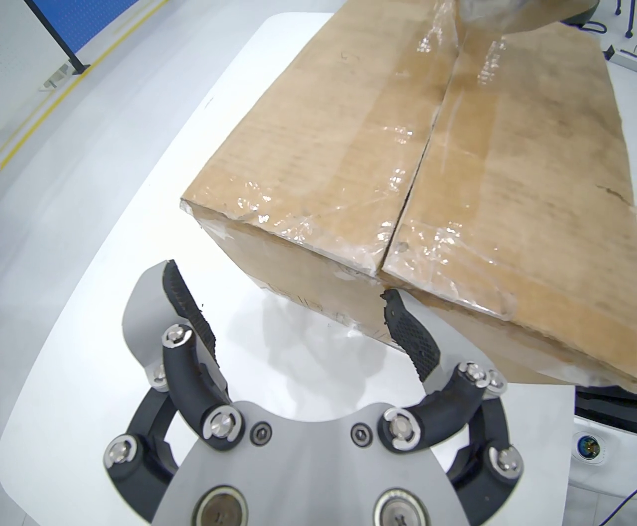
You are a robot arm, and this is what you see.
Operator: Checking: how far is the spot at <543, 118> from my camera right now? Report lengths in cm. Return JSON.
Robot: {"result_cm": 14.1}
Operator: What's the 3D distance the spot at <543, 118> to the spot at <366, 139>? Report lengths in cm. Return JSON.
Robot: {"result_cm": 12.1}
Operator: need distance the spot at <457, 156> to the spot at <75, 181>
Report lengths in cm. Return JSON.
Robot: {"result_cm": 202.7}
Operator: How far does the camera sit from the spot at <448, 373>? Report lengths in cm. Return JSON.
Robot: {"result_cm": 8.0}
